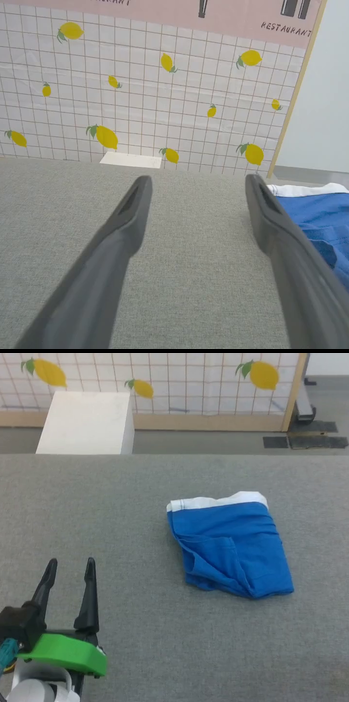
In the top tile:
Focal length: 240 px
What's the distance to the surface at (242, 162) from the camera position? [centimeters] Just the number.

96.1

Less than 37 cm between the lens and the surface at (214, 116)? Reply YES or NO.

NO

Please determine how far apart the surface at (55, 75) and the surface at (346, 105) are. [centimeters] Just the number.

118.3

